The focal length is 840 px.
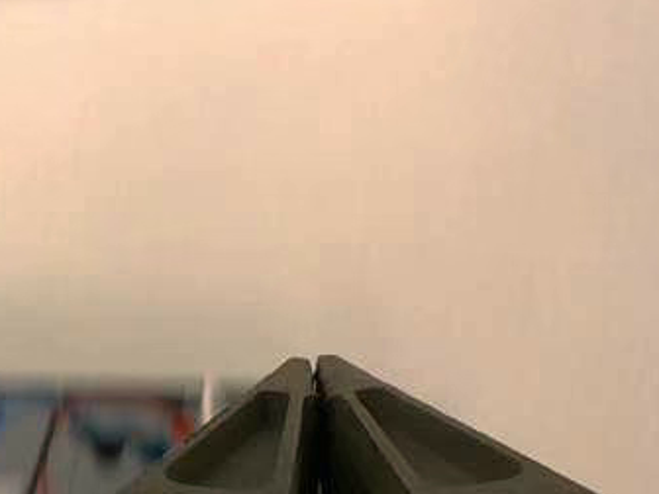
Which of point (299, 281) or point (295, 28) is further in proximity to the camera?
point (295, 28)

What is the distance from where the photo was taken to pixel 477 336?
43.1 cm

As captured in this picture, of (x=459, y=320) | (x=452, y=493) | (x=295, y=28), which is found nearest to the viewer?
(x=452, y=493)

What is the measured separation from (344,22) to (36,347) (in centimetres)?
29.9

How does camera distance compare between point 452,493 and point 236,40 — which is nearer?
point 452,493

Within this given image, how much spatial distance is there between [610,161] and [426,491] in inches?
16.21

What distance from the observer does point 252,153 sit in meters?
0.54

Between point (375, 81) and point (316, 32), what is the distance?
6.8 cm

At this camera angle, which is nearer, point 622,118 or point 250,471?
point 250,471

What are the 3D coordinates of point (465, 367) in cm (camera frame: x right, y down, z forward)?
(6.7, 6.0, 42.3)

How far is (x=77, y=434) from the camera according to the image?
36.2cm

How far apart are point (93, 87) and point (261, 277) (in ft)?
0.76

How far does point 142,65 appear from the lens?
60.8 centimetres

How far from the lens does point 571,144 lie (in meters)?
0.48

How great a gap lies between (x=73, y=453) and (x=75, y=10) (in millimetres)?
429

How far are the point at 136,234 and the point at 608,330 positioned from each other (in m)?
0.28

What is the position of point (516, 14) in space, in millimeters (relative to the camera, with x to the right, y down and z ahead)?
(119, -149, 542)

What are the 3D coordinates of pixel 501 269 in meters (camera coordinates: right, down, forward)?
(0.089, 0.012, 0.448)

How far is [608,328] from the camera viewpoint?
41.6 centimetres

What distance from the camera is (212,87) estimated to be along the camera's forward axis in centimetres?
57.8

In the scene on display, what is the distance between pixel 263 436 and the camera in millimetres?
103

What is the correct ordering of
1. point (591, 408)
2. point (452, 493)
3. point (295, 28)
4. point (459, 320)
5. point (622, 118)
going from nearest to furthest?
point (452, 493)
point (591, 408)
point (459, 320)
point (622, 118)
point (295, 28)

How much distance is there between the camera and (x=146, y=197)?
0.54 m
